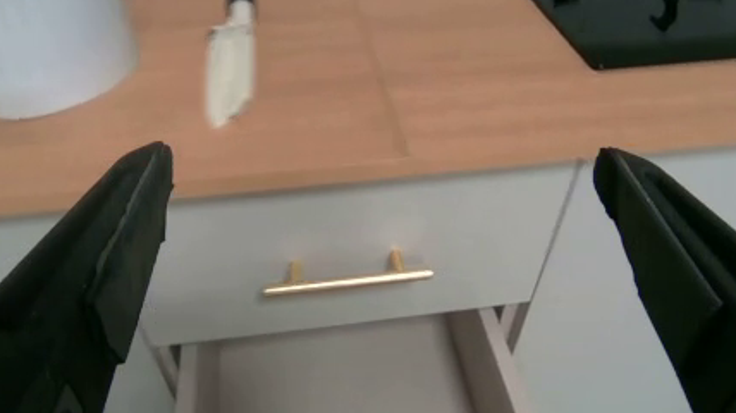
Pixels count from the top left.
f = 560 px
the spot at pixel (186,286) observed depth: 43.0cm
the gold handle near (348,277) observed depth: 42.7cm
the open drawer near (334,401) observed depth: 59.3cm
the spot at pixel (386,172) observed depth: 35.9cm
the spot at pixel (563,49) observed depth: 45.1cm
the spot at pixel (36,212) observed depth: 33.6cm
